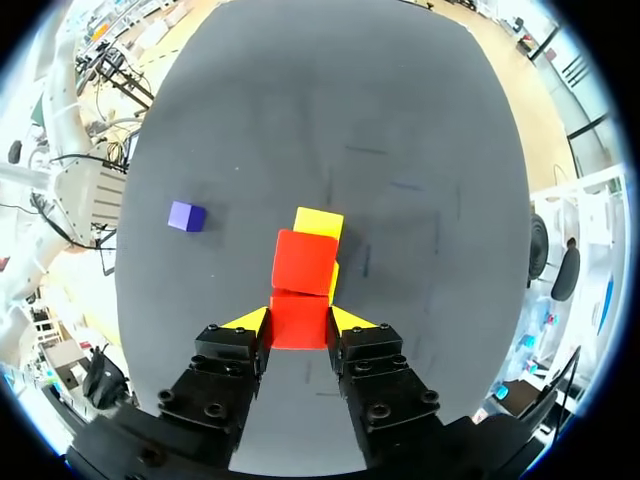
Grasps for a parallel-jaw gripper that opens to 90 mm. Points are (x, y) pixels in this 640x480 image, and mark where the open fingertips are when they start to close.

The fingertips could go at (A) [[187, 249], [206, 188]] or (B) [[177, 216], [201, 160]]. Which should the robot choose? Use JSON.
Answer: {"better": "A", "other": "finger_hits_object"}

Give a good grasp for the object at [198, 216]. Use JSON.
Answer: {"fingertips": [[179, 194], [204, 244]]}

